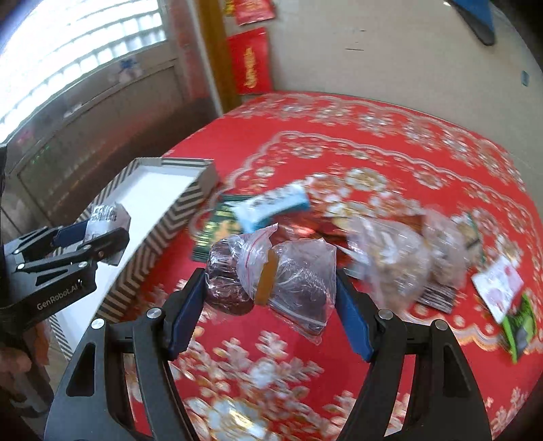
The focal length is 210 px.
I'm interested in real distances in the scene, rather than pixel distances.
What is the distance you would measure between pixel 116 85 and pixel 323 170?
59.9 centimetres

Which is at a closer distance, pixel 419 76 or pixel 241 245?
pixel 241 245

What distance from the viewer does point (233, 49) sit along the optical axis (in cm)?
56.9

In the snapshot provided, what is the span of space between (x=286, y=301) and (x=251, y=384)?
97 millimetres

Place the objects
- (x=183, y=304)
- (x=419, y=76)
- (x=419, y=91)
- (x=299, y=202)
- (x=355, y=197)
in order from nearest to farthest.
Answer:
1. (x=183, y=304)
2. (x=299, y=202)
3. (x=355, y=197)
4. (x=419, y=76)
5. (x=419, y=91)

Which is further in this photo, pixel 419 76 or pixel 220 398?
pixel 419 76

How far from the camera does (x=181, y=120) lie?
624 millimetres

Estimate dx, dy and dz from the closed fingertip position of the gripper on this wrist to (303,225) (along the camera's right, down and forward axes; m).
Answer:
(0.028, -0.034, 0.046)

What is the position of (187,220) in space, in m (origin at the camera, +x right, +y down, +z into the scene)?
(-0.103, -0.002, 0.252)

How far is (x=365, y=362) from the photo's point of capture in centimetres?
12.3

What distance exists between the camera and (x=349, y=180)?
260 millimetres

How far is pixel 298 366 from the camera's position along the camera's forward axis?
5.21 inches

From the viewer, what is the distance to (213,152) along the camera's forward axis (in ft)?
1.207

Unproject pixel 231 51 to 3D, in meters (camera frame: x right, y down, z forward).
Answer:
(-0.137, -0.636, 0.576)

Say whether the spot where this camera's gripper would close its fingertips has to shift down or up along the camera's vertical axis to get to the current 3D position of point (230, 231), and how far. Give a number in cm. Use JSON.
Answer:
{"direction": "up", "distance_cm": 2.7}

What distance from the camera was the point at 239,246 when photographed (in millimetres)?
105

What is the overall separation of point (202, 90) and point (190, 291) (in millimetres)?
785

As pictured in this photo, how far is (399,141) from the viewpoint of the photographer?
31.3cm

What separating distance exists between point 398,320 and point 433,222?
0.124 metres

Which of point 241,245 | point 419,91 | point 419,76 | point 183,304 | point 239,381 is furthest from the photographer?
point 419,91

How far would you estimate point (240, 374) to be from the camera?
13.3cm

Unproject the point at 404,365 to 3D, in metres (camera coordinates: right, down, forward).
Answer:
(0.109, 0.115, 0.112)

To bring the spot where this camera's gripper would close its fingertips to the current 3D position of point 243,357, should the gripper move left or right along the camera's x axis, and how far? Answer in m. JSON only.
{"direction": "left", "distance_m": 0.022}

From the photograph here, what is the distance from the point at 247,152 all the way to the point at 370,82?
0.447 meters

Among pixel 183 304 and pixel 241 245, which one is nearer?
pixel 183 304

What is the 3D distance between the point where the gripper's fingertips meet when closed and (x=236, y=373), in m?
0.089

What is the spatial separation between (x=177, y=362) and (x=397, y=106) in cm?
69.4
